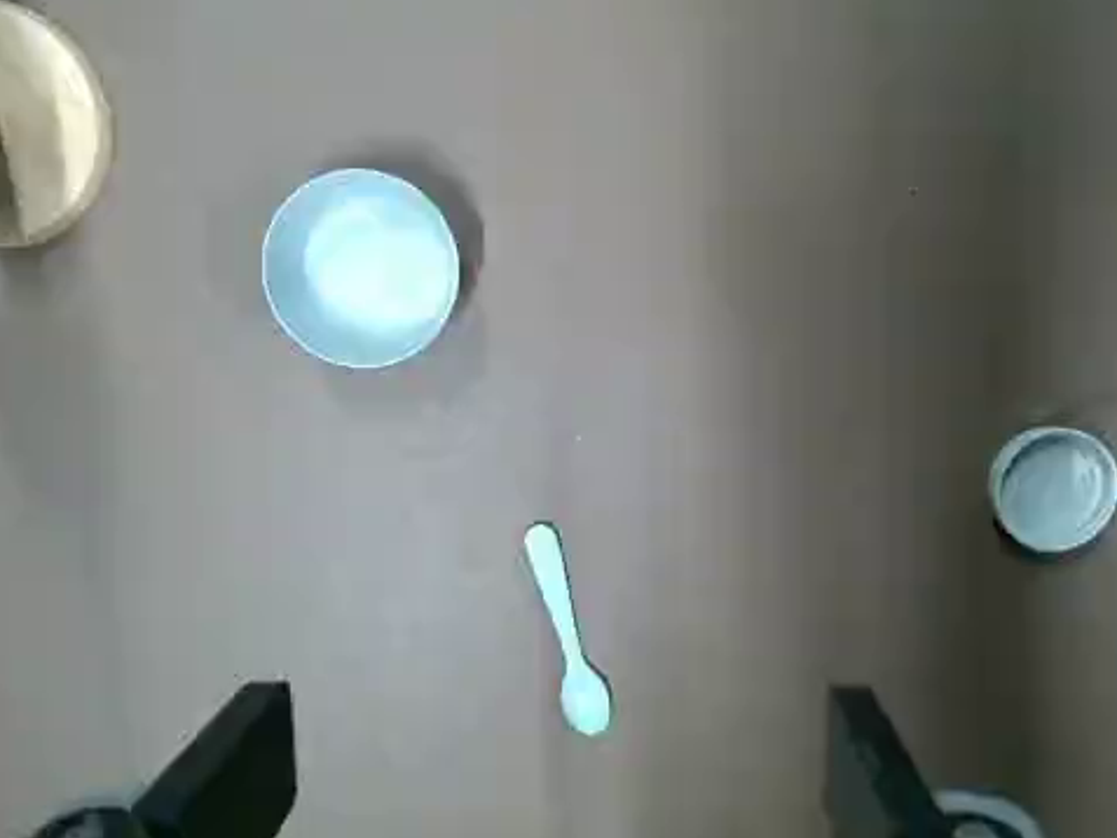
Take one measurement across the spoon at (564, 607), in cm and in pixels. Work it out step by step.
Physical size: about 15.7 cm
Edge pixels: (545, 523), (594, 735)
Size in pixels = sqrt((594 - 545)^2 + (735 - 523)^2) = 218 px
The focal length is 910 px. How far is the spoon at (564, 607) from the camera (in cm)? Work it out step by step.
Depth = focal length * physical size / size in pixels = 910 * 15.7 / 218 = 65.5 cm
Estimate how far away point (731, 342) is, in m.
0.601
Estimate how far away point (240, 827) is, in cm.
12.2
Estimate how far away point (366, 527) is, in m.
0.616
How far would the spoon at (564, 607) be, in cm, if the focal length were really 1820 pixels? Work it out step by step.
Depth = focal length * physical size / size in pixels = 1820 * 15.7 / 218 = 131.1 cm
